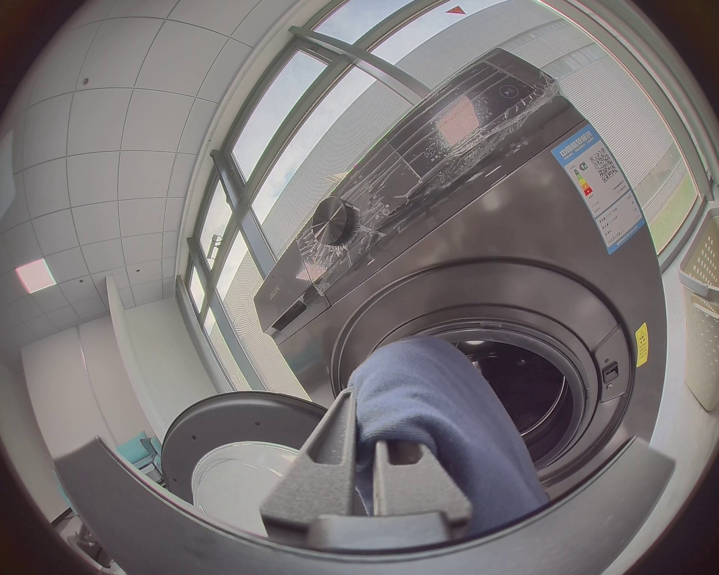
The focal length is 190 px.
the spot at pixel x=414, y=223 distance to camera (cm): 18
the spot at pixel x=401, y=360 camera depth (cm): 10
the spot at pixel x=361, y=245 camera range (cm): 22
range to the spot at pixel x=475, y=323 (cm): 18
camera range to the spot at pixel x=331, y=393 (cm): 33
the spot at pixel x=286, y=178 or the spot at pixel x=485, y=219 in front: spot at pixel x=485, y=219
